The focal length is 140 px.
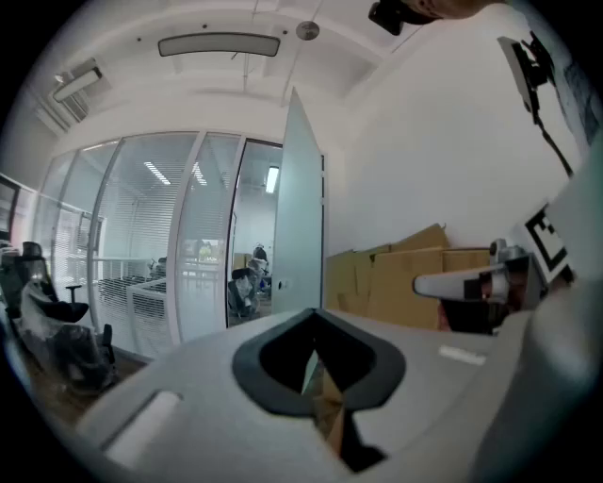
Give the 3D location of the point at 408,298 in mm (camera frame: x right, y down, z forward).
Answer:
(388, 224, 442)

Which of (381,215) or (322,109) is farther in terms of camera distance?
(322,109)

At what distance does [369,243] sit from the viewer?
3.610 ft

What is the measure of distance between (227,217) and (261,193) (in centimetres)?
36.2

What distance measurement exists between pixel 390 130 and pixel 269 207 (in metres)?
1.249

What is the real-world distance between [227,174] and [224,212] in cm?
35.2

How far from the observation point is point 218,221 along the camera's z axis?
3.407 ft

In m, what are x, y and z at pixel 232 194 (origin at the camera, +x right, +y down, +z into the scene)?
(-0.621, -0.378, 1.097)

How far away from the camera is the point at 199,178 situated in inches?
39.60

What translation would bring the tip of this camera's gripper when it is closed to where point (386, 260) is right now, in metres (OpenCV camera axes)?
(0.354, 0.043, 0.466)

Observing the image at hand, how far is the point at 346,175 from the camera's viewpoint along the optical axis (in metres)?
1.474

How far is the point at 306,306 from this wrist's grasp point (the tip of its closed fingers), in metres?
0.911

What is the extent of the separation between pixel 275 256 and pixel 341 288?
0.645 m

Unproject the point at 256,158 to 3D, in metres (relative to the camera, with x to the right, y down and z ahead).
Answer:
(-0.468, -0.774, 1.221)

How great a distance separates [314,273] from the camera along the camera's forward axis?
1.122 metres

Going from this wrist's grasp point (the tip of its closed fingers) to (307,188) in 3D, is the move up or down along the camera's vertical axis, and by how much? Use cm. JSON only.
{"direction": "up", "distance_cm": 41.0}

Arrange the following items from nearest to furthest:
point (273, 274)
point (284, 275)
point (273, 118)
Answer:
1. point (273, 274)
2. point (284, 275)
3. point (273, 118)

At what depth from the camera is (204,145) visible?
40.91 inches

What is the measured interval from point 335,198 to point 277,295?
1.186m

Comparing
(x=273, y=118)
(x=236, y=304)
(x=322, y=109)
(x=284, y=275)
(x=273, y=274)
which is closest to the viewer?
(x=273, y=274)

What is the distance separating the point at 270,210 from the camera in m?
1.221

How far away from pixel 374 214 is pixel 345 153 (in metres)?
0.933

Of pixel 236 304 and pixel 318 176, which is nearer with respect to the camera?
pixel 318 176

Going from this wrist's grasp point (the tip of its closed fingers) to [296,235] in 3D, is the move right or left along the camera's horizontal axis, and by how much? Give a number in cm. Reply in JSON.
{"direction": "left", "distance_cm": 5.7}

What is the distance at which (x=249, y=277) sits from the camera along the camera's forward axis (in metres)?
2.225

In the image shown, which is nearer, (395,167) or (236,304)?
(395,167)

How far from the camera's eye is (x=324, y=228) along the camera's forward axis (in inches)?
53.38
